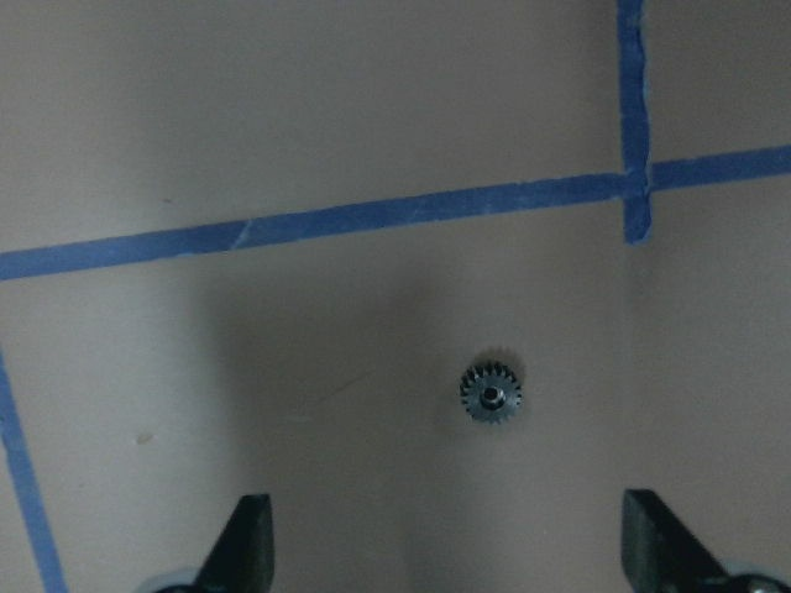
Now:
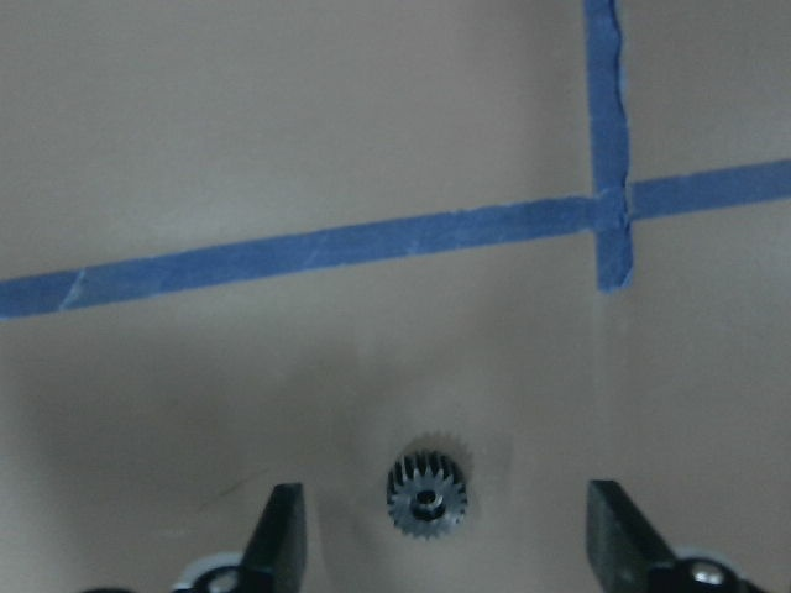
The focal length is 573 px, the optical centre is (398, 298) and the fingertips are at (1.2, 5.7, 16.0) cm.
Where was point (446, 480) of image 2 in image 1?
[506, 379]
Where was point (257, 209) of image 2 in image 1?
[376, 178]
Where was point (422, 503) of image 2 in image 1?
[487, 398]
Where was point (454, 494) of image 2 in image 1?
[512, 391]
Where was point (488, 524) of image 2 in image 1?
[537, 418]
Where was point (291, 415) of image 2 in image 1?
[392, 331]
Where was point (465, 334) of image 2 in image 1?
[522, 274]
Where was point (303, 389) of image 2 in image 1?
[401, 312]
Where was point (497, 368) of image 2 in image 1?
[546, 301]
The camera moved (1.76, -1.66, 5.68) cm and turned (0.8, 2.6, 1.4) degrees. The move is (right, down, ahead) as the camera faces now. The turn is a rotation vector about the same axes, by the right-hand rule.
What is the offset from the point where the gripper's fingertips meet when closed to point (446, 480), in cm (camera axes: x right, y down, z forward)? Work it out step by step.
Same point in image 1: (506, 379)
Lens distortion: small
Without the rotation = (506, 379) rotated by (-0.8, -2.6, -1.4) degrees = (482, 384)
Disparity in y = 384 − 480 = -96 px
Pixels from centre = 384 − 298 = 86 px
Depth = (focal length × move down − pixels from centre × move ahead) ÷ disparity = (573 × (-1.66) − 86 × 5.68) ÷ (-96) = (-951.18 − 488.48) ÷ (-96) = -1439.66 ÷ (-96) = 15.0 cm
Right of the camera = (x − centre x) × depth ÷ focal length = (446 − 398) × 15.0 ÷ 573 = 1.3 cm
Down from the camera = (y − centre y) × depth ÷ focal length = (480 − 298) × 15.0 ÷ 573 = 4.8 cm
Offset = (right, down, depth) − fingertips = (1.3, 4.8, 15.0) − (1.2, 5.7, 16.0) = (0.1, -0.9, -1.0) cm
Is that point where the fingertips would close? maybe
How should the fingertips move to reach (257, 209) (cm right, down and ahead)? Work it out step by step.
Same point in image 1: (376, 178)
Lens distortion: small
Without the rotation = (376, 178) rotated by (-0.8, -2.6, -1.4) degrees = (347, 187)
Disparity in x = 347 − 257 = 90 px
Pixels from centre = 347 − 398 = -51 px
Depth = (focal length × move right − pixels from centre × move ahead) ÷ disparity = (573 × 1.76 − (-51) × 5.68) ÷ 90 = (1008.48 − (-289.68)) ÷ 90 = 1298.16 ÷ 90 = 14.4 cm
Right of the camera = (x − centre x) × depth ÷ focal length = (257 − 398) × 14.4 ÷ 573 = -3.5 cm
Down from the camera = (y − centre y) × depth ÷ focal length = (209 − 298) × 14.4 ÷ 573 = -2.2 cm
Offset = (right, down, depth) − fingertips = (-3.5, -2.2, 14.4) − (1.2, 5.7, 16.0) = (-4.7, -7.9, -1.6) cm
Is that point where the fingertips would close? no
